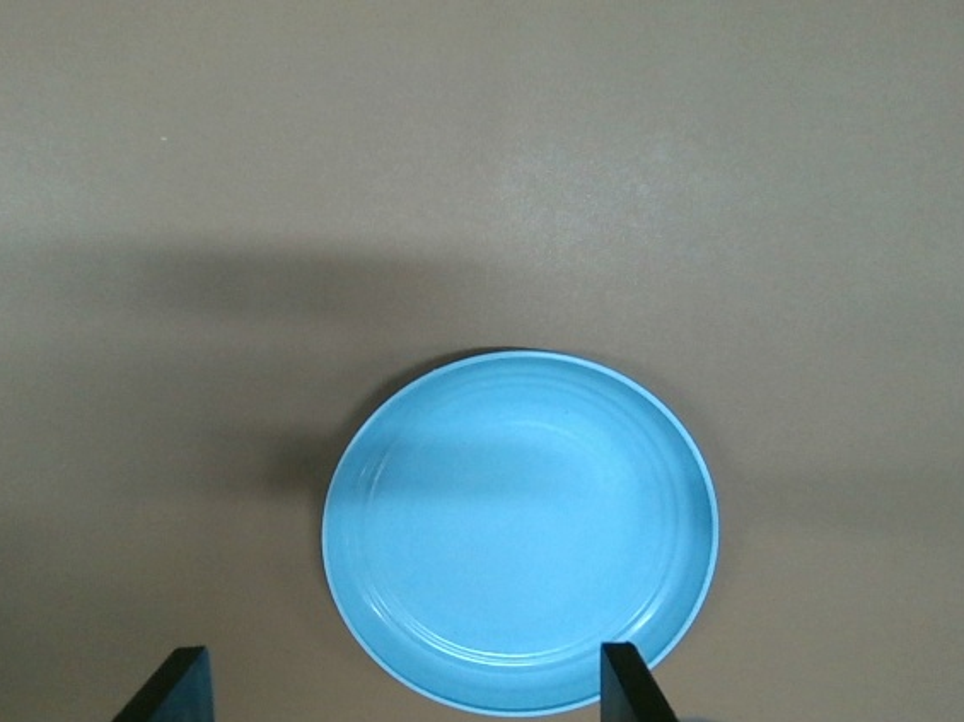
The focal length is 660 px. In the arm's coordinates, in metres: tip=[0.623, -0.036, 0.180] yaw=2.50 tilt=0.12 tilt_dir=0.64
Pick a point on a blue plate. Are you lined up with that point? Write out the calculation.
Blue plate: pixel (521, 519)
Where the gripper would land: (437, 449)
Error right in the picture ≈ 0.043 m
Error up in the picture ≈ -0.039 m
Picture right, in the arm's axes = (cos(yaw), sin(yaw)) = (cos(2.50), sin(2.50)) = (-0.801, 0.598)
Picture up, in the arm's axes = (-sin(yaw), cos(yaw)) = (-0.598, -0.801)
Move = error right * picture right + error up * picture up = 0.043 * (-0.801, 0.598) + (-0.039) * (-0.598, -0.801) = (-0.011, 0.057) m
Goal = tip + move = (0.623, -0.036) + (-0.011, 0.057) = (0.612, 0.021) m
Length of the move = sqrt((-0.011)^2 + 0.057^2) = 0.058 m
Lined up (within 0.02 m)? 0.058 >= 0.02, so no
